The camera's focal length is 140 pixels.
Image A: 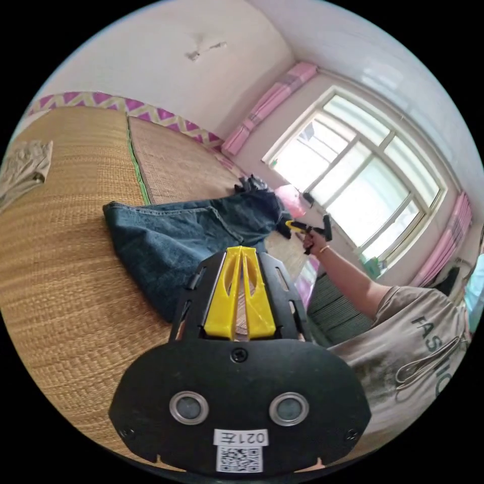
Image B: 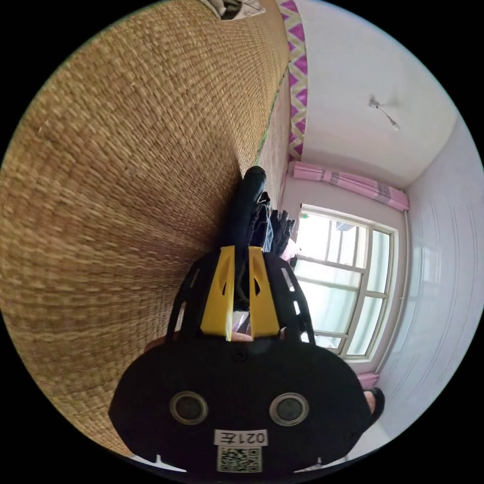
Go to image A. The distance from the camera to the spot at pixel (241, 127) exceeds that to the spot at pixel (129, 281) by 144cm.
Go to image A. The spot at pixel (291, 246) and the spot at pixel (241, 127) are 189cm apart.
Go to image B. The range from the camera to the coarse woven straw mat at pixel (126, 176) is 6cm.
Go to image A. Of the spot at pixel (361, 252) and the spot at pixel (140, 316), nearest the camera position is the spot at pixel (140, 316).
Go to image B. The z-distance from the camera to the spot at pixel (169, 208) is 10cm.
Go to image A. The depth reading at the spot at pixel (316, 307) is 151cm.
